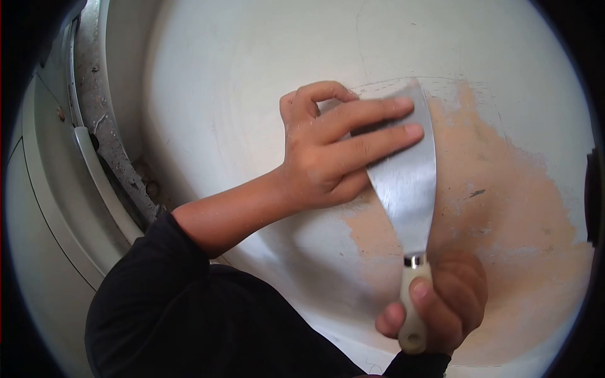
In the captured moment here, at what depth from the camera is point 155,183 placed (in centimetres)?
108.2

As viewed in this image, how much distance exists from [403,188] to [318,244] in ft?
0.804

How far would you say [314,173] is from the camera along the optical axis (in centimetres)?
14.3

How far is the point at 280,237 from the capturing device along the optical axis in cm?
42.6

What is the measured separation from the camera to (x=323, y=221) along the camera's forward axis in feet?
0.971

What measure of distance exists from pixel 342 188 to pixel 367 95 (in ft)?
0.272

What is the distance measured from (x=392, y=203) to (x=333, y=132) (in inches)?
2.64

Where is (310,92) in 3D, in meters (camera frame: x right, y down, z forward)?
(0.005, -0.081, 0.135)

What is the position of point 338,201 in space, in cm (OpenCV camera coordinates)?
(3.0, 0.4, 16.7)

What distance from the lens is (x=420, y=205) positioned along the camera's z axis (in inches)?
4.55

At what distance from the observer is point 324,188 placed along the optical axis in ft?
0.518

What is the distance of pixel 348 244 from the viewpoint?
0.977ft

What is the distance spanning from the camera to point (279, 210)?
8.27 inches

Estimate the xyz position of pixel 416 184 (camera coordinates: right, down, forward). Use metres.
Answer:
(0.078, -0.008, 0.117)

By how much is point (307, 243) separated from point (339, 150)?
0.897 feet

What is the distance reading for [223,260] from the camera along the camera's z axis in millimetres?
1198
